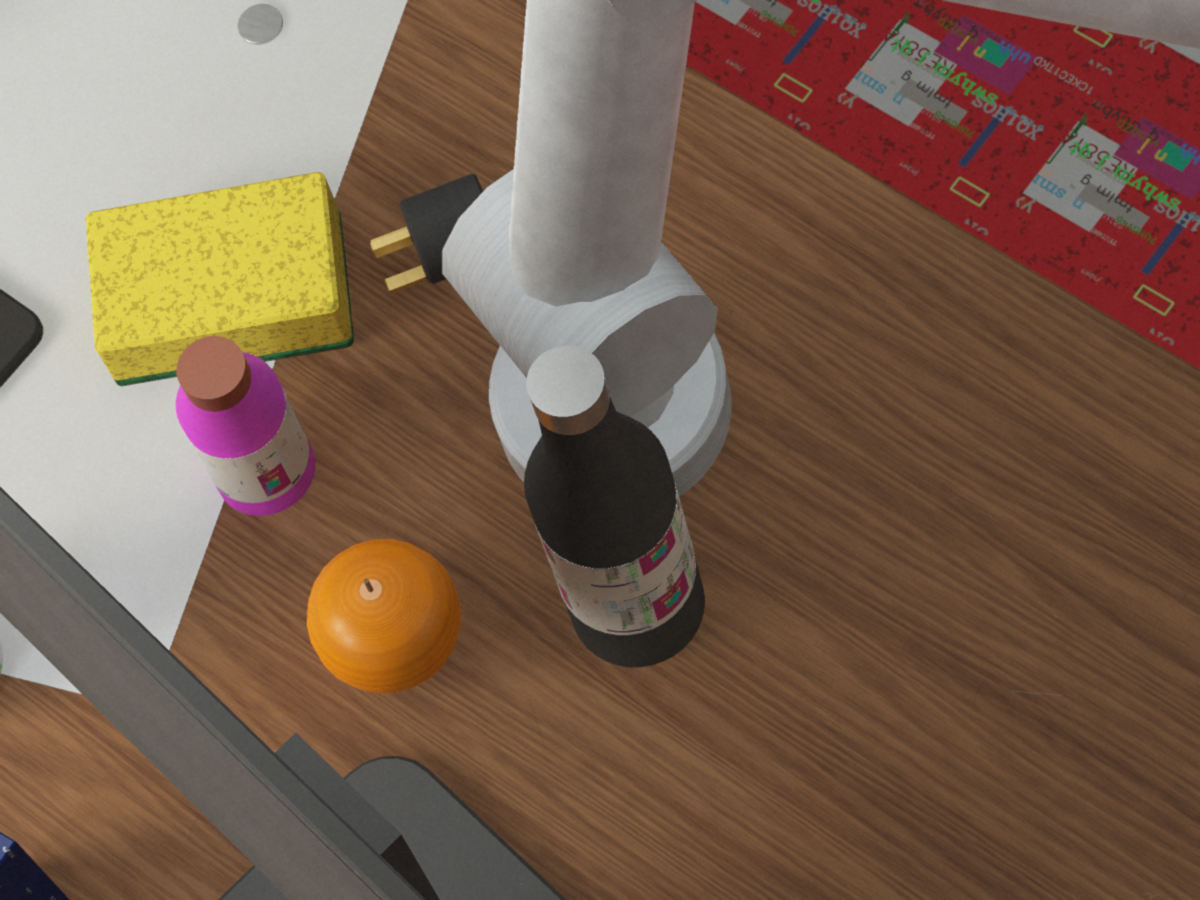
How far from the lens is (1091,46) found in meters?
2.618

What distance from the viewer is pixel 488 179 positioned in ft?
5.332

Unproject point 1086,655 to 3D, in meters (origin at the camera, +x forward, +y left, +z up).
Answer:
(1.491, -0.209, -0.088)

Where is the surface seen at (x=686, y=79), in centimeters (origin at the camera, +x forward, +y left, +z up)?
(163.3, -4.1, 17.5)

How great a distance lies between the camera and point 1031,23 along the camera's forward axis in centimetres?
263.3

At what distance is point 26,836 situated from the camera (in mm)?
1520

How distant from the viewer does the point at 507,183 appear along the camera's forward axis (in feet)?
4.708

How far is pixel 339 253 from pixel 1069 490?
352mm

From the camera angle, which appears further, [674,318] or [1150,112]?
[1150,112]

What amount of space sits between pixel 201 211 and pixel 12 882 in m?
0.331

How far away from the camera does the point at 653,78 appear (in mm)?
1292

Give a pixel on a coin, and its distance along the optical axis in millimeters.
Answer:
[260,24], 1674 millimeters

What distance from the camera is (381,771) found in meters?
1.500

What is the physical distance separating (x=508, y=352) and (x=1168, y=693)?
0.318m

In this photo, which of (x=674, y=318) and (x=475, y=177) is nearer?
(x=674, y=318)

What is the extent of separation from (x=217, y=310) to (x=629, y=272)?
0.825ft

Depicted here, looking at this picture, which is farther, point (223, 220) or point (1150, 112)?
point (1150, 112)

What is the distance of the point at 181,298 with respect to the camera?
1574 mm
